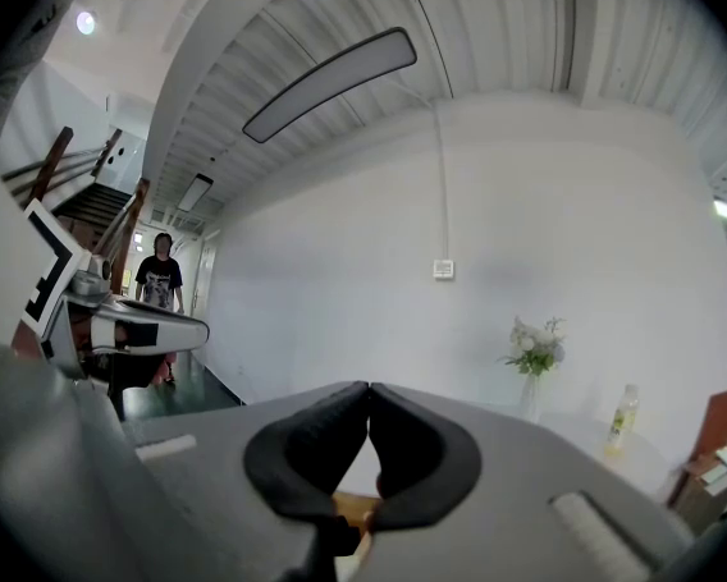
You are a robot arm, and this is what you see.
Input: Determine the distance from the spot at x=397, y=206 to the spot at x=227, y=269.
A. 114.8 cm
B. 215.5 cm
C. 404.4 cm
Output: B
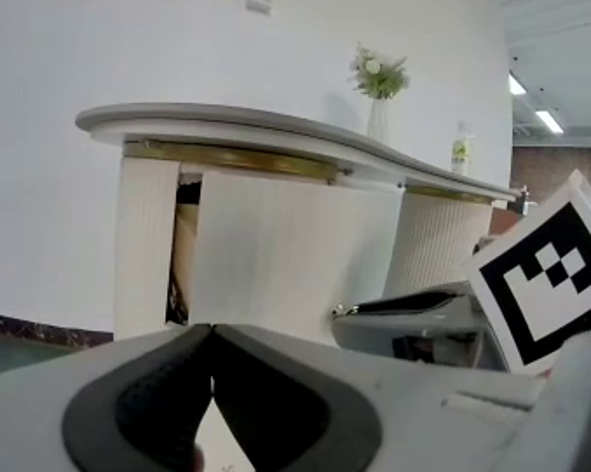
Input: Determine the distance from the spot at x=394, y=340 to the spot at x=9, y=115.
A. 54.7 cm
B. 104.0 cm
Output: B
